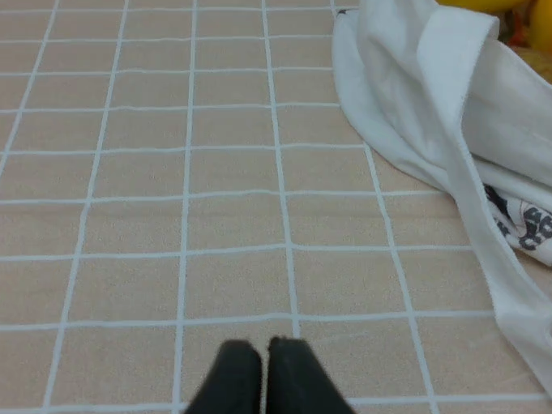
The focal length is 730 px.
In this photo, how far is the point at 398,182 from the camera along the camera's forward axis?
36.5 centimetres

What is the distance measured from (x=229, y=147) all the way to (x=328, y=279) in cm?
10.4

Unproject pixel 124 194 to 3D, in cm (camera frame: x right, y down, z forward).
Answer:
(-7.4, -0.6, 35.3)

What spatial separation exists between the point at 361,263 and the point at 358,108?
10.6 centimetres

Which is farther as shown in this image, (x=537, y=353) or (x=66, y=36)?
(x=66, y=36)

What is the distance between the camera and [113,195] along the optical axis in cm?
35.2

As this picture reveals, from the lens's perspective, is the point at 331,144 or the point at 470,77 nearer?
the point at 470,77

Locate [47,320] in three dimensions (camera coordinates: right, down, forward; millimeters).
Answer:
(-93, 46, 294)

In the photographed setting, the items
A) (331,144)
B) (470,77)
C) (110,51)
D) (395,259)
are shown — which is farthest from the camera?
(110,51)

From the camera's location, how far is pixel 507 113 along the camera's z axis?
0.935 feet

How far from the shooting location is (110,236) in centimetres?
33.1

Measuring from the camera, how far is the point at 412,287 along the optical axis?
1.029 feet

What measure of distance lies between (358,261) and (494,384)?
0.253ft

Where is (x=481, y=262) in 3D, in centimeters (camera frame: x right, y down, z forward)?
(8.2, 2.2, 29.6)

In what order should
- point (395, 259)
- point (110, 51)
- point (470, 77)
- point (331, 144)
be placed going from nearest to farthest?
point (470, 77) → point (395, 259) → point (331, 144) → point (110, 51)

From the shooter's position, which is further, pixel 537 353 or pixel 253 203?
pixel 253 203

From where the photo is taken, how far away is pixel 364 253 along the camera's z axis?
32.8cm

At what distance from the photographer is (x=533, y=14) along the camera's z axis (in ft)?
1.239

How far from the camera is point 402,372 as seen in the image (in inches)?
11.07

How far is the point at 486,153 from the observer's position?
0.306m

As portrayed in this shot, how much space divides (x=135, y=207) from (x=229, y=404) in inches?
10.34

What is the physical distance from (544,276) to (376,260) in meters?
0.071

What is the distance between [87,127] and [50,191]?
54 mm
